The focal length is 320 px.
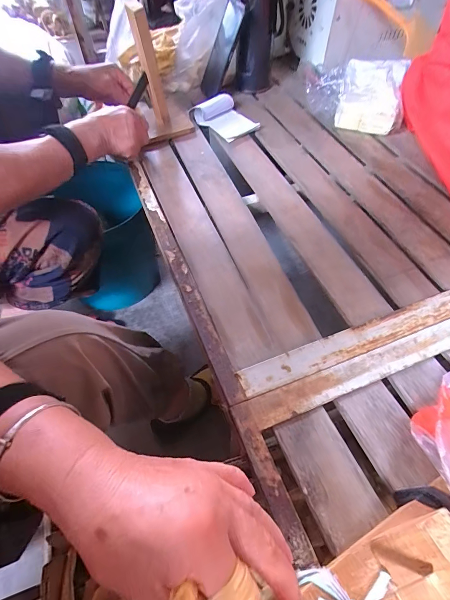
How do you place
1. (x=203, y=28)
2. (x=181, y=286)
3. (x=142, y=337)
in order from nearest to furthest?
(x=181, y=286) < (x=142, y=337) < (x=203, y=28)

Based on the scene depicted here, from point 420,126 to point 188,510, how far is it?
2.338ft

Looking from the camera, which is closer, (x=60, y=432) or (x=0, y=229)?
(x=60, y=432)

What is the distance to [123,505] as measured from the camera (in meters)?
0.170

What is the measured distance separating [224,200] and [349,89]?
338 millimetres

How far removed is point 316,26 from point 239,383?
31.91 inches

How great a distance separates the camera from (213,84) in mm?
757

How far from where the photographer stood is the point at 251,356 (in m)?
0.375

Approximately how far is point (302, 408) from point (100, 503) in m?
0.220

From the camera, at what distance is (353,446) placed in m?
0.483

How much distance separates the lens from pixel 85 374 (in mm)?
309

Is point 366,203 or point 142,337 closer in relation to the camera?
point 142,337

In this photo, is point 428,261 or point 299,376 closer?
point 299,376

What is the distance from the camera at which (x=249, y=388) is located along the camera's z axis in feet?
1.146

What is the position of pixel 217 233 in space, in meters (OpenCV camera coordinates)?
(-0.011, -0.096, 0.470)

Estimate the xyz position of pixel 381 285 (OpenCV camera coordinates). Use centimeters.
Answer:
(20.8, -1.9, 43.2)

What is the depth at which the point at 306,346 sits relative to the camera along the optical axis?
1.238 feet

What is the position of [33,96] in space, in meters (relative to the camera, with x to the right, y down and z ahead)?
(-0.340, -0.362, 0.576)

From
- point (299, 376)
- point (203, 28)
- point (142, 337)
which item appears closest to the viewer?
point (299, 376)

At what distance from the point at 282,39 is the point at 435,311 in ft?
2.616

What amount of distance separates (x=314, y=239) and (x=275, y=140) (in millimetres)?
281

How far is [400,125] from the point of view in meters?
0.620

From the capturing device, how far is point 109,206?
807 mm
